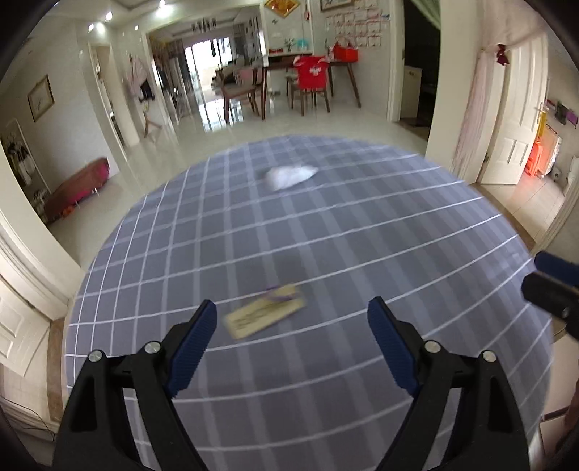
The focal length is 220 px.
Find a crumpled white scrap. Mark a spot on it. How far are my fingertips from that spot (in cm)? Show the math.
Where the fingertips would meet: pixel (291, 299), depth ≈ 13.1 cm
Crumpled white scrap: pixel (289, 176), depth ≈ 26.2 cm
Ahead = object depth - fingertip depth = 26.2 - 13.1 = 13.1 cm
Right of the fingertips ≈ -0.2 cm
Down from the fingertips ≈ -11.4 cm
Distance = sqrt(ahead^2 + right^2 + down^2) = sqrt(13.1^2 + (-0.2)^2 + (-11.4)^2) = 17.4 cm
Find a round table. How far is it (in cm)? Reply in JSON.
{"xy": [362, 416], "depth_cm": 10.3}
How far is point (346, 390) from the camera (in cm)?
11.7
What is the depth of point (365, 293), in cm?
16.4
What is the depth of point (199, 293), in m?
0.176
